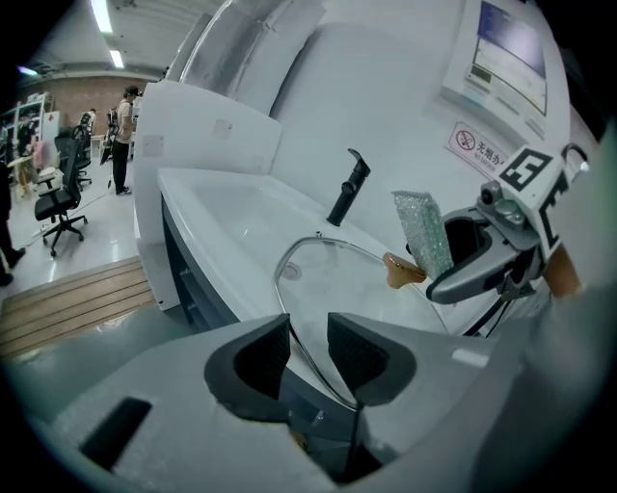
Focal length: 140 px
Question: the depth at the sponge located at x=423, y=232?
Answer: 11.4 cm

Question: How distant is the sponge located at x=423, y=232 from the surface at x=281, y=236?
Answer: 36.1 cm

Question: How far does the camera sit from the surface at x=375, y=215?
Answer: 44.4 cm

